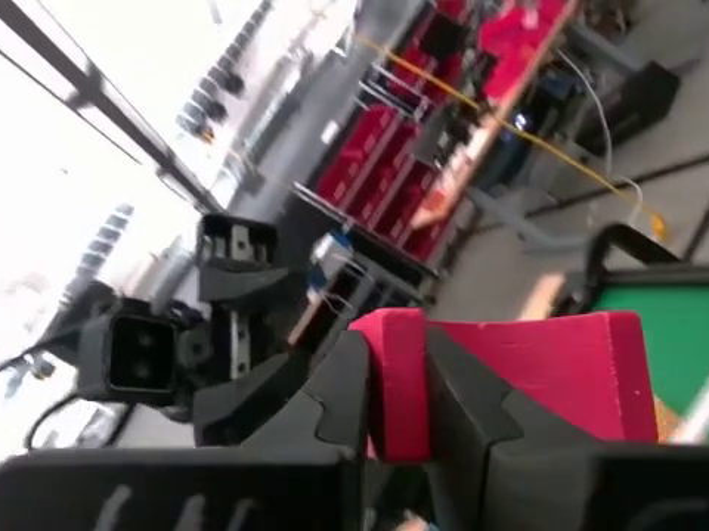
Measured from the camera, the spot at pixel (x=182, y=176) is 3501 mm away.
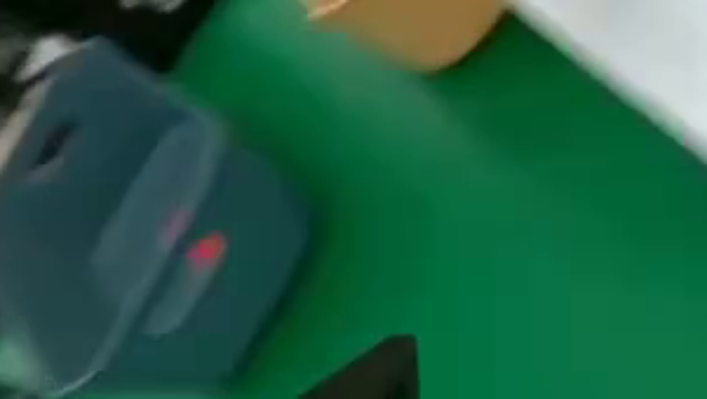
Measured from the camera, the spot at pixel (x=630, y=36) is 303 mm away.
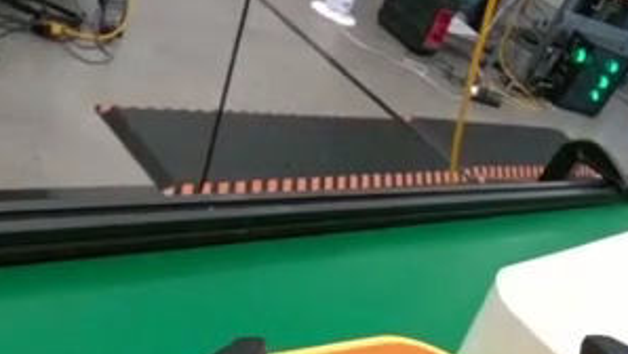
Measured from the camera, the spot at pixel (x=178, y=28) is 3083 mm away.
